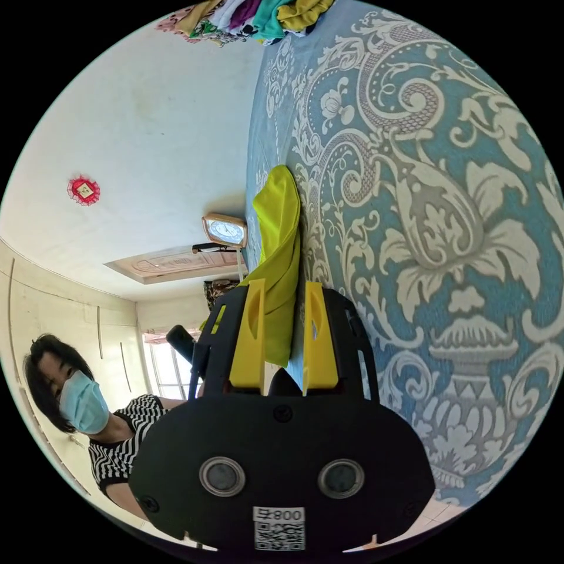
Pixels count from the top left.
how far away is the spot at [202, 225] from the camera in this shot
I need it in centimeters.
Depth: 111.6 centimeters.
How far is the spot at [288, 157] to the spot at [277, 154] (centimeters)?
About 8.5 centimeters apart.
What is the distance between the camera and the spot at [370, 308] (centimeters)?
Close to 10.1 centimeters.
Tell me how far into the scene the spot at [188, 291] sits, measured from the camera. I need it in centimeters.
It's roughly 279.1 centimeters from the lens.
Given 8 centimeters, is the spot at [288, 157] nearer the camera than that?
No
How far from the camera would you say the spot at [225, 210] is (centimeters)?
100.7 centimeters from the camera.
